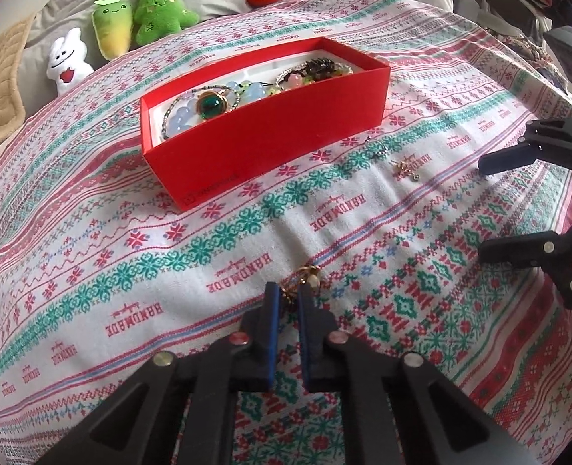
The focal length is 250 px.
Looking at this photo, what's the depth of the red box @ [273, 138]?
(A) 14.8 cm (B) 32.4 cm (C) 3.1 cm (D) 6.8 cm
A
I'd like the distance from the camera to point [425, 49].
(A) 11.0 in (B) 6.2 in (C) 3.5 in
A
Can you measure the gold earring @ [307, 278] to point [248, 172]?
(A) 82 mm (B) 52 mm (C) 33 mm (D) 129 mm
A
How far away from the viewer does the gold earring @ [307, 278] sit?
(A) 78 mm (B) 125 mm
B
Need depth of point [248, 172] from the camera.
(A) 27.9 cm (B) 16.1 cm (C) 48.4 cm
B
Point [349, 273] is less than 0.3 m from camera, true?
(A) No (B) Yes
B
